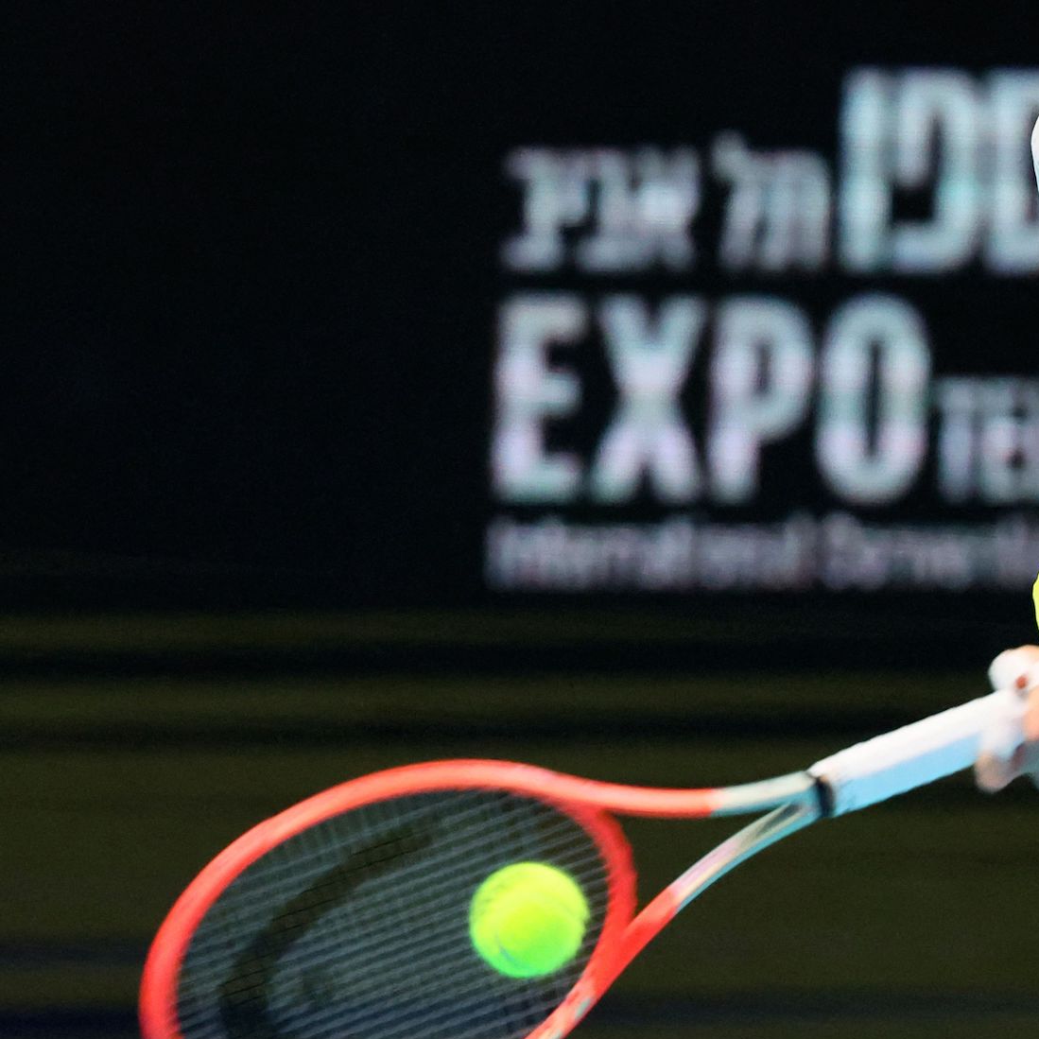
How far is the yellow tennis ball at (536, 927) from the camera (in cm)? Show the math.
Edges: (468, 918), (590, 918)
Real size ≈ 6.3 cm
Size in the image = 590 - 468 = 122 px
Focal length ≈ 13740 px
Depth = focal length * real size / size in the image = 13740 * 6.3 / 122 = 709.5 cm
